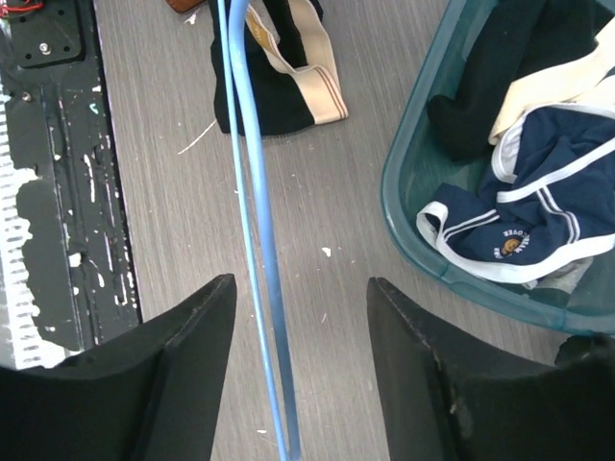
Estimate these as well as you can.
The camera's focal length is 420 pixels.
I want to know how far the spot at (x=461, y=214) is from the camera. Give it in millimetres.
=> 380 millimetres
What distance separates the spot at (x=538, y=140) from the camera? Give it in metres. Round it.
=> 0.37 metres
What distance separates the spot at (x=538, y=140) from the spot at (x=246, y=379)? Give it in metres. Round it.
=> 0.35 metres
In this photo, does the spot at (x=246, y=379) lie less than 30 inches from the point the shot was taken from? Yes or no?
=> Yes
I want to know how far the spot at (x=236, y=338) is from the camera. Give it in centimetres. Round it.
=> 41 centimetres
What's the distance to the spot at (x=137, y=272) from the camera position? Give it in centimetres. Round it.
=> 41 centimetres
